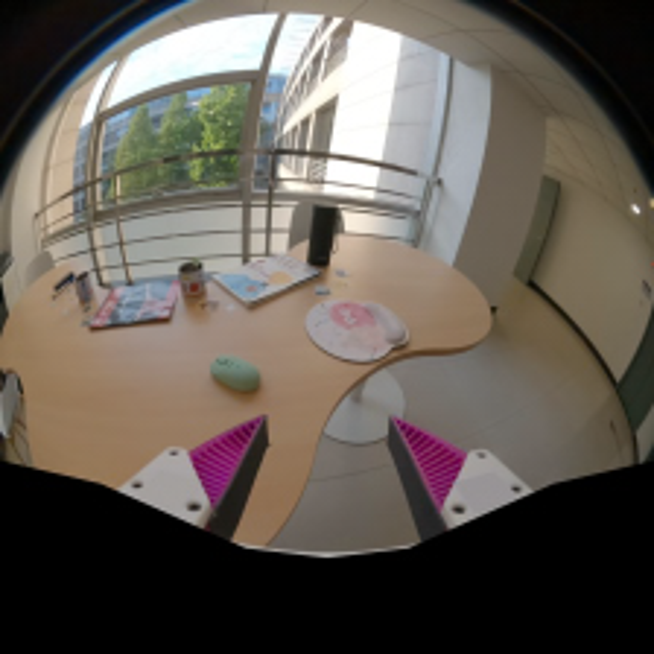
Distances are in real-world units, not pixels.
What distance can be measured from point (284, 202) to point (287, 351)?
1649mm

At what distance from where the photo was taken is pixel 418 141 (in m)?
1.737

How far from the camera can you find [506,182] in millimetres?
1440

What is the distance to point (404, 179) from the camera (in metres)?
1.885

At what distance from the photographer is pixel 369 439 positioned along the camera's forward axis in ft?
3.912

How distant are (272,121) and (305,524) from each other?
2421mm

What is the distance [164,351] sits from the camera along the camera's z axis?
46.6cm

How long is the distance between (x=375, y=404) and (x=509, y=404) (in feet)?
3.530

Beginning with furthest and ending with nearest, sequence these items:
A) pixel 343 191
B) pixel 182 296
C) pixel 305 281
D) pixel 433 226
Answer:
pixel 433 226
pixel 343 191
pixel 305 281
pixel 182 296

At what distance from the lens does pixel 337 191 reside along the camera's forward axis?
1.869 metres

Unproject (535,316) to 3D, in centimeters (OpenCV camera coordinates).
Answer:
(290.5, -13.1, 265.5)

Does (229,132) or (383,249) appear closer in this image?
(383,249)

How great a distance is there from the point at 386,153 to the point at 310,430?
2210 mm

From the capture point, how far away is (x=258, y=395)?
1.406ft

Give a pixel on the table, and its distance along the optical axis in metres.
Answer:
(176,410), 0.370 metres

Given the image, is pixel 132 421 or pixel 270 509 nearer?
pixel 270 509

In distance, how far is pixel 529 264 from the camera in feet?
11.020

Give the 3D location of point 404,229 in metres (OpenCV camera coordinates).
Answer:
(0.725, -0.915, 2.216)
